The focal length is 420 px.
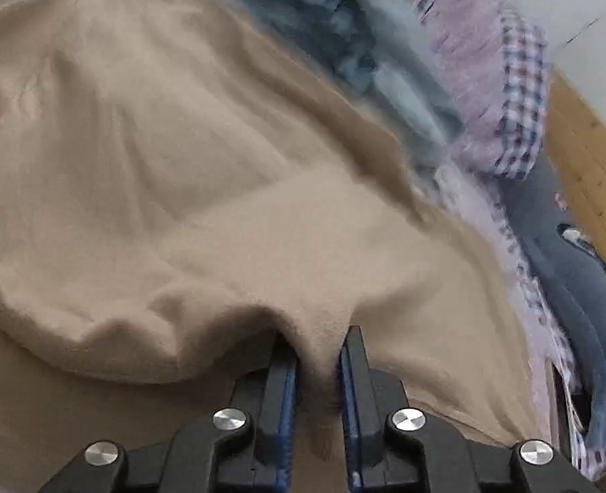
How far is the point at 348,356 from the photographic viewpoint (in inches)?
4.31

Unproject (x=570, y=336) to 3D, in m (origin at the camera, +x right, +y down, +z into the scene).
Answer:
(0.519, 0.181, 0.678)

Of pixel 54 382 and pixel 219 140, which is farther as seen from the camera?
pixel 219 140

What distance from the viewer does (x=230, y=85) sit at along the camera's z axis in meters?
0.269

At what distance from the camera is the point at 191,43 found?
25.8 cm

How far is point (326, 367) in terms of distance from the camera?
0.357ft

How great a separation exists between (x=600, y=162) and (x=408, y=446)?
54.29 inches

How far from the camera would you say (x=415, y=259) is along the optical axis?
33.2 cm

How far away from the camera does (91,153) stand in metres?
0.165

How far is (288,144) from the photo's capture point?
0.278m

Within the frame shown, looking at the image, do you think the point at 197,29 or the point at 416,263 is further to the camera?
the point at 416,263

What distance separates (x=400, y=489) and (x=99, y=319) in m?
0.114

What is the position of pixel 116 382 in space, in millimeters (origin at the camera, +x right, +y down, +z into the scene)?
(-68, 50, 136)

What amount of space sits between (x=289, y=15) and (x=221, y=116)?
26.8 cm

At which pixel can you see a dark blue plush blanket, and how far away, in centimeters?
(579, 277), 73.4 centimeters

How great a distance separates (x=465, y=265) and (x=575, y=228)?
0.698m

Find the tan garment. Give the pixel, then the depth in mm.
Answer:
[120, 141], 174 mm

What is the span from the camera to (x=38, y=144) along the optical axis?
14.7 cm

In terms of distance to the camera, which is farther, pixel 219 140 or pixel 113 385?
pixel 219 140
